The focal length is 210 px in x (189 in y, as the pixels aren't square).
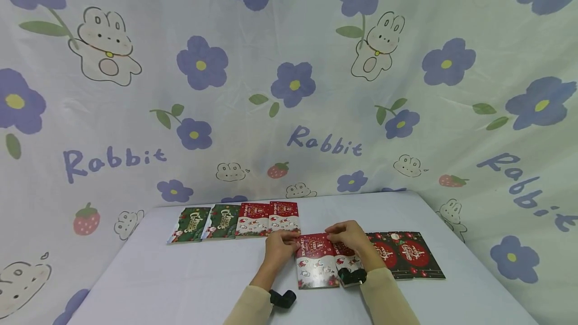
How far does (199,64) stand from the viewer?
47.7 cm

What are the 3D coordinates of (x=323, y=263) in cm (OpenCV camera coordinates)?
(6.7, 29.3, 54.9)

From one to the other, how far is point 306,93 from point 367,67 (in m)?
0.169

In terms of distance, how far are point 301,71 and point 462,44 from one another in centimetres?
38.7

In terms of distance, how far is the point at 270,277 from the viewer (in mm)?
469

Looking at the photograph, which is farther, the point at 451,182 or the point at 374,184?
the point at 374,184

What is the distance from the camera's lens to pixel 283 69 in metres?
0.509

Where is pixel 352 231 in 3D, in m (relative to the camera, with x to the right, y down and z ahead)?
(0.138, 0.198, 0.539)

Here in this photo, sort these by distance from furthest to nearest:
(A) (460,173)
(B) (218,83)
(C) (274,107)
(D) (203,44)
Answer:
(A) (460,173), (C) (274,107), (B) (218,83), (D) (203,44)

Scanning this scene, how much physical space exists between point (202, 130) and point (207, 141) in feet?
0.136

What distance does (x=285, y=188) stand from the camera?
76.7 centimetres

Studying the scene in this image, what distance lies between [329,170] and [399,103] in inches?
12.28

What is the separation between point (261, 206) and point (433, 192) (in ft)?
2.010

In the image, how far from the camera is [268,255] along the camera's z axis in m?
0.510

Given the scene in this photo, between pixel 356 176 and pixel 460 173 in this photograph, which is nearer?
pixel 460 173

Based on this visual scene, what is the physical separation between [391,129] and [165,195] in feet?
2.638

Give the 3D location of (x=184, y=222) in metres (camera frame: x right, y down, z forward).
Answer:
(-0.370, 0.216, 0.683)

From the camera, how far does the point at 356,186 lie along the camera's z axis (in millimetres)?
803

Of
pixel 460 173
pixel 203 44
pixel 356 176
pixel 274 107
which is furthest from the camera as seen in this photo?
pixel 356 176

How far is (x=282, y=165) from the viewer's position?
27.38 inches

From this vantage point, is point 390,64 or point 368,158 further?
point 368,158

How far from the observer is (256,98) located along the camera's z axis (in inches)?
21.43

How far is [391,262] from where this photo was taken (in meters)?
0.561
